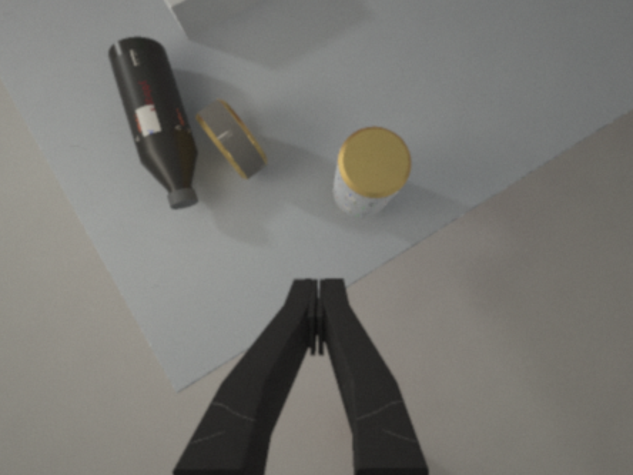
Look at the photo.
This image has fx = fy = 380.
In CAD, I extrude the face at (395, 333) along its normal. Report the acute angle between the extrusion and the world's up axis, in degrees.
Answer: 0°
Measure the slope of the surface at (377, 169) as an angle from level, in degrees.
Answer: 0°
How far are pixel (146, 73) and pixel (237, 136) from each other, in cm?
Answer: 12.9 cm
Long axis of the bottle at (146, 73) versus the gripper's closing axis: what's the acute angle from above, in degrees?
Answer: 72°
